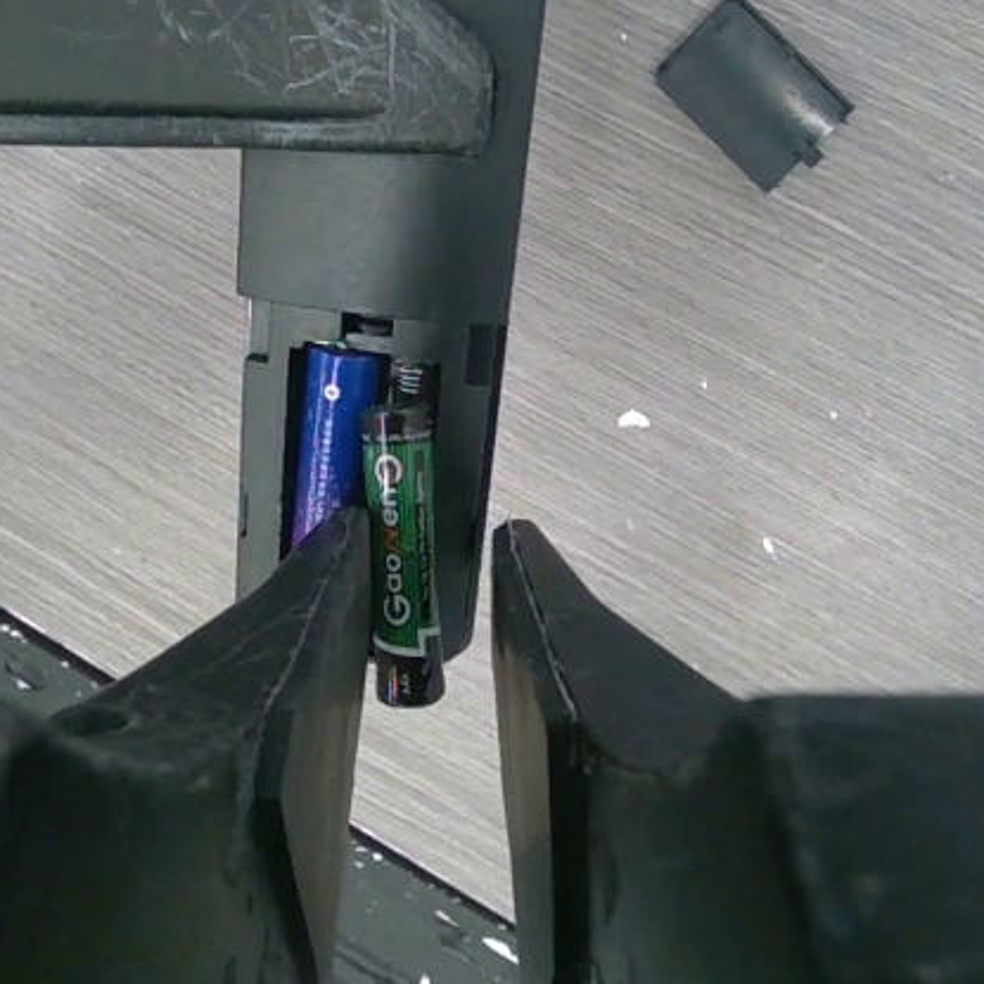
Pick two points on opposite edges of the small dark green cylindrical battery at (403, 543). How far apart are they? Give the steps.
True size ~ 4.4 cm
Edges: (397, 405), (410, 704)
Size in pixels = sqrt((410 - 397)**2 + (704 - 405)**2) = 299 px
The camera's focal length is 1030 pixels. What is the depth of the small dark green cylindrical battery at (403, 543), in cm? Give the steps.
Distance from the camera = focal length * true size / size in pixels = 1030 * 4.4 / 299 = 15.2 cm
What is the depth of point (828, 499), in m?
0.356
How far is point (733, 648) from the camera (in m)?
0.368
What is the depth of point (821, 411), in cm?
35.3
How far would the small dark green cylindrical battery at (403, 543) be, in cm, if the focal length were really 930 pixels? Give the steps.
Distance from the camera = focal length * true size / size in pixels = 930 * 4.4 / 299 = 13.7 cm
